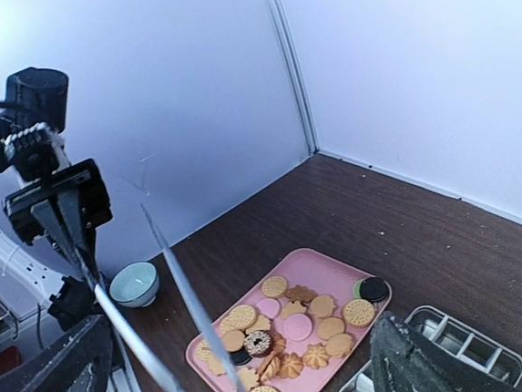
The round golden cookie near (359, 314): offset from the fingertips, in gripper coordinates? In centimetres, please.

18.5 cm right / 27.4 cm down / 22.5 cm forward

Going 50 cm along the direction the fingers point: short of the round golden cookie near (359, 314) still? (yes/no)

no

